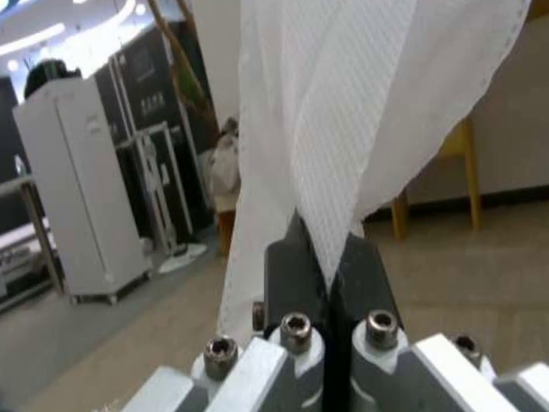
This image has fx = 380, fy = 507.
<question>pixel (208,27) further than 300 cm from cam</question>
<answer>No.</answer>
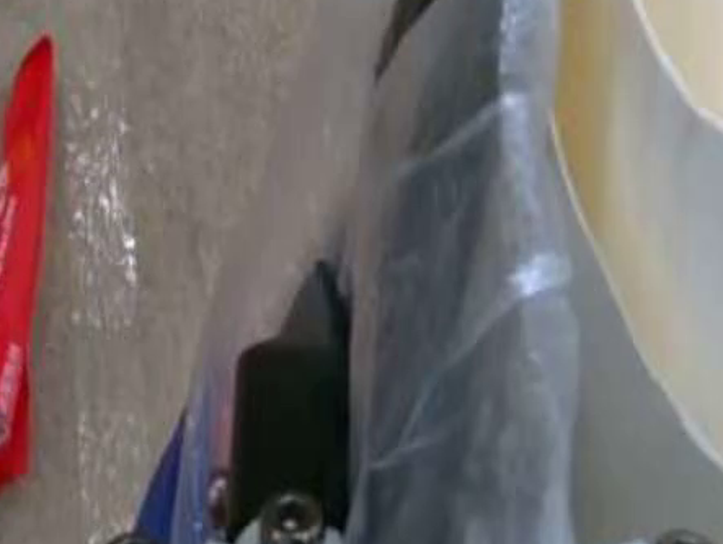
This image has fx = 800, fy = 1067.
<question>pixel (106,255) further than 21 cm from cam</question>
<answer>Yes.</answer>
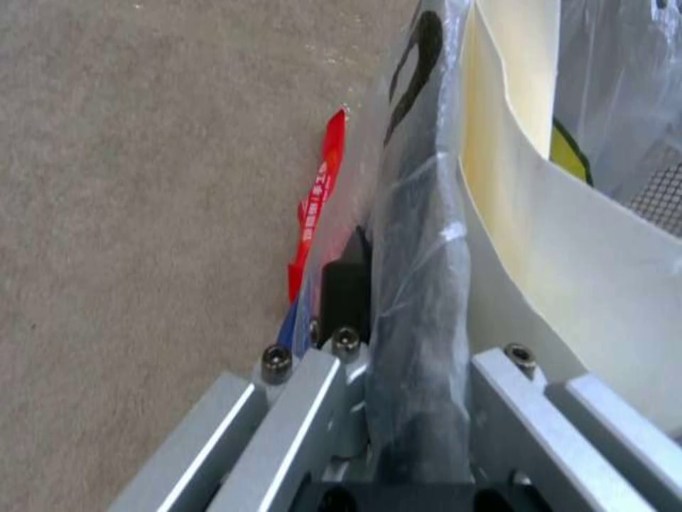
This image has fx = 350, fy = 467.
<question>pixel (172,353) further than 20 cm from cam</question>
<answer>Yes.</answer>
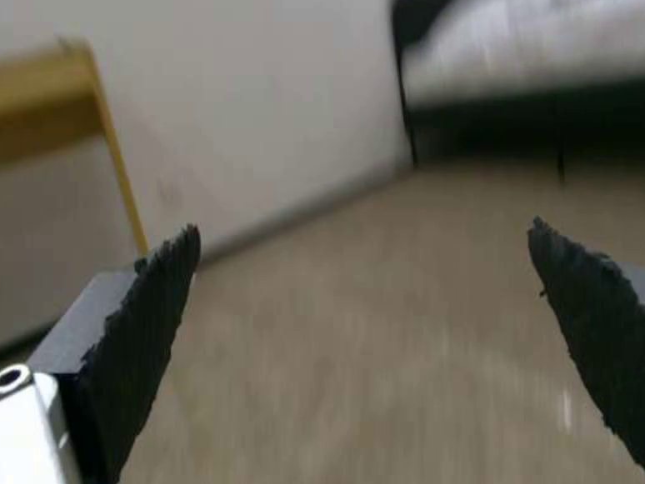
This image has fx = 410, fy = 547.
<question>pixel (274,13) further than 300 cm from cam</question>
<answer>No.</answer>
